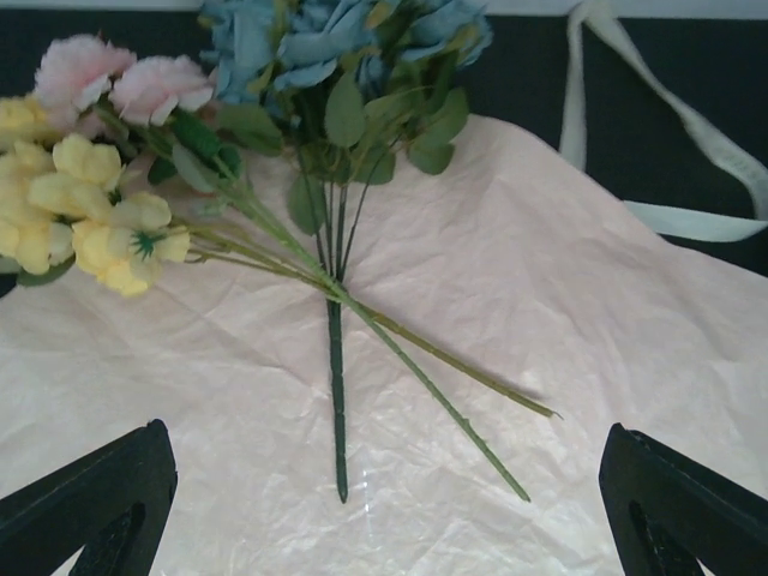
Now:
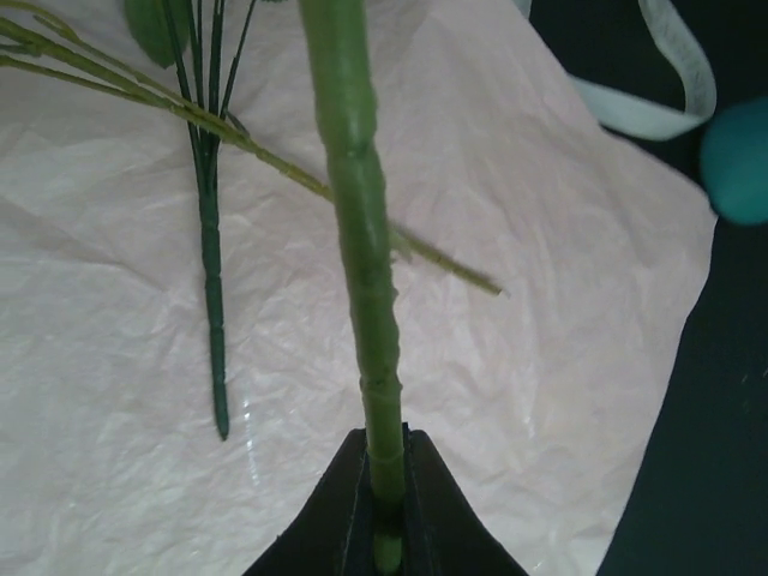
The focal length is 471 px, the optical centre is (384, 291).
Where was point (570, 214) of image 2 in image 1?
[637, 316]
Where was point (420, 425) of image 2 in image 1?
[511, 504]
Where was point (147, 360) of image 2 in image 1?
[296, 436]
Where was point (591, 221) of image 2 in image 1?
[660, 321]
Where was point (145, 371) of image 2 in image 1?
[295, 444]
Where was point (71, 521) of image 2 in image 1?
[242, 553]
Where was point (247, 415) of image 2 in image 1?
[365, 483]
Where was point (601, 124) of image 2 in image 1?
[664, 237]
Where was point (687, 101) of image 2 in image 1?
[754, 205]
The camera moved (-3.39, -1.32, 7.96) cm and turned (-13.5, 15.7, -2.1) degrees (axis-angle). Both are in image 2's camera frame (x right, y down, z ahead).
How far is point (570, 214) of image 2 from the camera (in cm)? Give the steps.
Same point in image 1: (637, 316)
Lens distortion: small
With the camera's turn undone = (637, 316) rotated by (13.5, -15.7, 2.1) degrees = (491, 213)
Disparity in x = 491 - 570 = -79 px
Pixels from centre = 491 - 384 = 107 px
Depth = (focal length * move right - pixels from centre * move ahead) / disparity = (471 * (-3.39) - 107 * 7.96) / (-79) = (-1596.69 - 851.72) / (-79) = -2448.41 / (-79) = 31.0 cm
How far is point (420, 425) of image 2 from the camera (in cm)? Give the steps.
Same point in image 1: (511, 504)
Lens distortion: small
With the camera's turn undone = (511, 504) rotated by (13.5, -15.7, 2.1) degrees = (369, 378)
Disparity in x = 369 - 420 = -51 px
Pixels from centre = 369 - 384 = -15 px
Depth = (focal length * move right - pixels from centre * move ahead) / disparity = (471 * (-3.39) - (-15) * 7.96) / (-51) = (-1596.69 - (-119.4)) / (-51) = -1477.29 / (-51) = 29.0 cm
